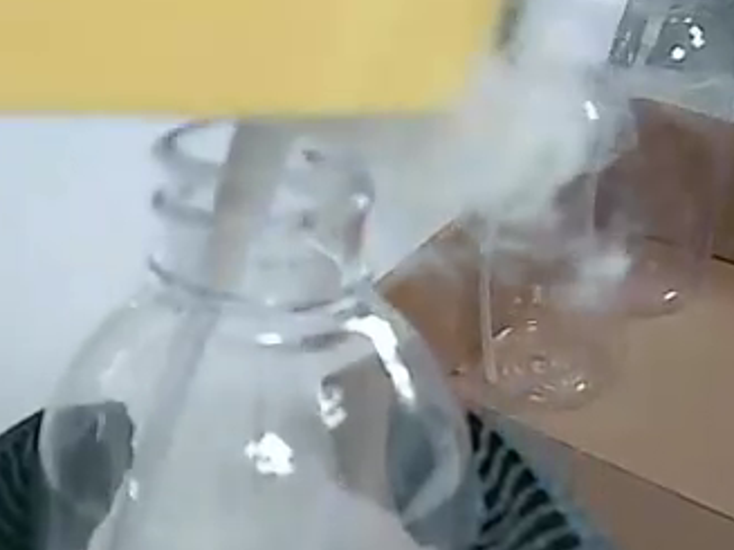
Could you check which is nearer to the camera, pixel <39, 490> or pixel <643, 306>?
Pixel <39, 490>.
What's the distance to pixel <728, 268> from the camera position?
14.2 inches.
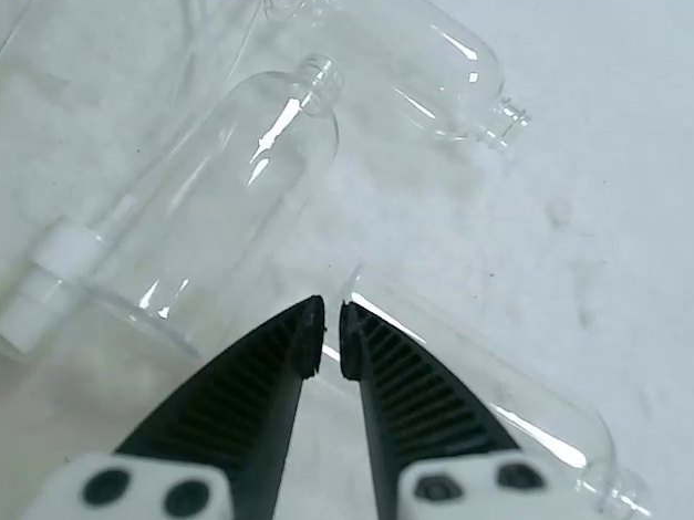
Could you check which is nearer to the camera, pixel <448, 68> or pixel <430, 413>?
Pixel <430, 413>.
What's the distance to pixel <669, 216> from the camera position?
9.0 inches.
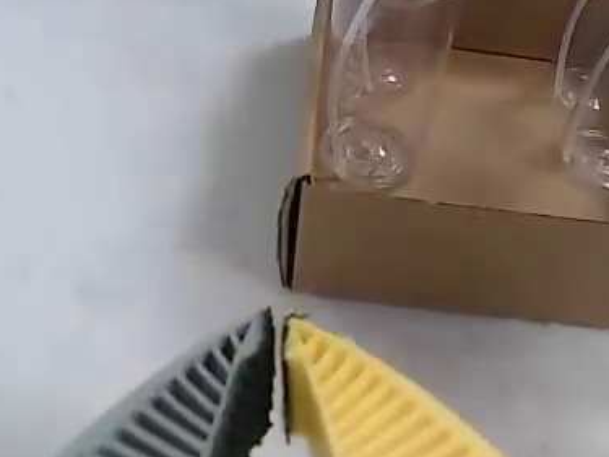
Could you check which is nearer to the camera, the white table at <21, 109> or the open cardboard box at <526, 265>?
The open cardboard box.
What's the distance to pixel <129, 101> from the camera position?
13.7 inches.
